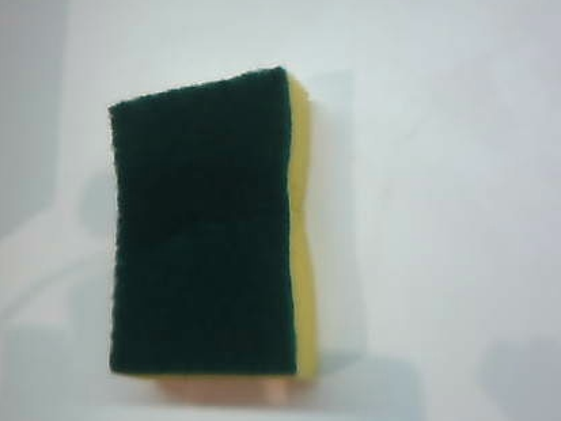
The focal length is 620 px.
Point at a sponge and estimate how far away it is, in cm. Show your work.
Pixel: (212, 262)
Edge pixels: (211, 83), (213, 374)
Apparent size = sqrt((213 - 211)^2 + (374 - 83)^2) = 291 px
Physical size ≈ 10.1 cm
Depth = focal length * physical size / apparent size = 620 * 10.1 / 291 = 21.5 cm
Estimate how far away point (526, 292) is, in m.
0.195
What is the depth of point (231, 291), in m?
0.208
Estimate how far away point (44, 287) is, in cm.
27.9
